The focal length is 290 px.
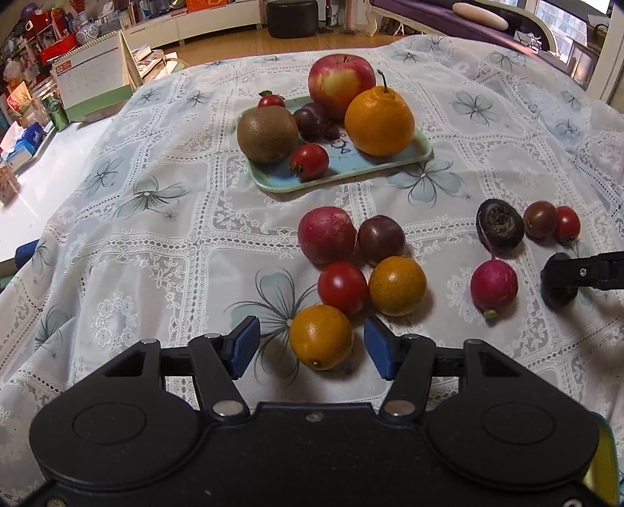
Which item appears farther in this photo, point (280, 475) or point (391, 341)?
point (391, 341)

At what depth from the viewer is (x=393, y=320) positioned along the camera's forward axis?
0.610 ft

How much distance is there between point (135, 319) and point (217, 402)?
0.502 feet

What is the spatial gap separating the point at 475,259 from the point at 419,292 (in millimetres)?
72

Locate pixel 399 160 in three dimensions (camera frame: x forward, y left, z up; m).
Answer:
(0.272, -0.084, 0.094)

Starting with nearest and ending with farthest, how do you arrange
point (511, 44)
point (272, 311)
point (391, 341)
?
point (391, 341), point (272, 311), point (511, 44)

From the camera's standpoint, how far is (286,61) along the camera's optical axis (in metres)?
0.446

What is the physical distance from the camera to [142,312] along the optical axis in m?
0.177

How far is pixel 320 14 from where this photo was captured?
179.2 cm

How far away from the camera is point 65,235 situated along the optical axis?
314 mm

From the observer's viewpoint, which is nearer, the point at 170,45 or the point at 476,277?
the point at 476,277

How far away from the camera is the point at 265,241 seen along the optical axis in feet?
0.720

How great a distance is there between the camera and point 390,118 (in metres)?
0.235

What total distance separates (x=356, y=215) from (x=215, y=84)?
37.8 cm

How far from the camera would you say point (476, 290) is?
0.174m

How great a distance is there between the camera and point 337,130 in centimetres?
29.8

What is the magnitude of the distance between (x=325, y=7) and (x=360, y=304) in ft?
8.498

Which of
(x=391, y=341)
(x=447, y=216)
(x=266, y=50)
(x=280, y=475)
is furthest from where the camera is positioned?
(x=266, y=50)

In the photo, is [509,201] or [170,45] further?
[170,45]

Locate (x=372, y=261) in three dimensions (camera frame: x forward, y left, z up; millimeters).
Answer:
(202, -40, -5)

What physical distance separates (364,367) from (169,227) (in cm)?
18.2

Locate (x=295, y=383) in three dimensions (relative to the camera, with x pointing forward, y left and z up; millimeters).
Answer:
(163, 12, -78)

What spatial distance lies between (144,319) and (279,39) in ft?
7.456
